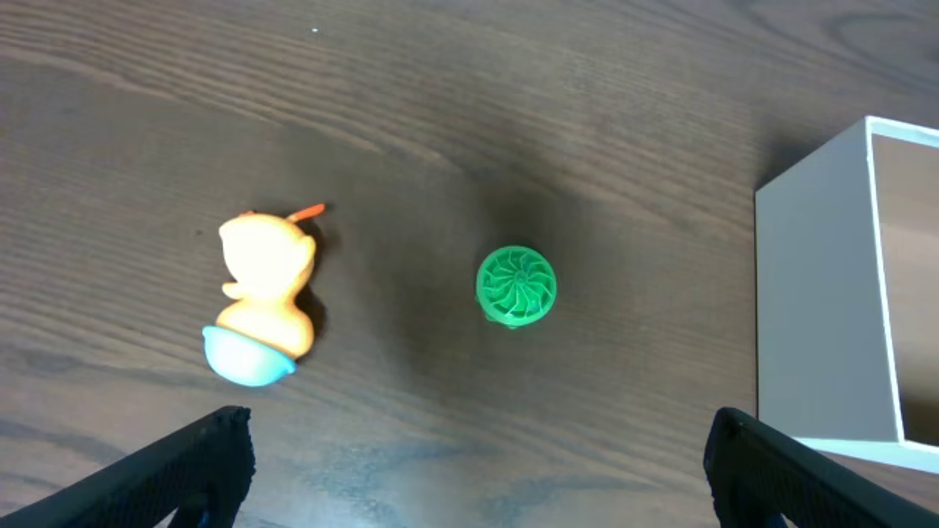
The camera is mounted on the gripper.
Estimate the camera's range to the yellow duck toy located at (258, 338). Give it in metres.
~0.262 metres
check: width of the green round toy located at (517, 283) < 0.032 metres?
No
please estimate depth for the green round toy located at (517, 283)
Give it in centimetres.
~30.0 centimetres
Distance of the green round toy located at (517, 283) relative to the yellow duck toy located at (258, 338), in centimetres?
~15.3 centimetres
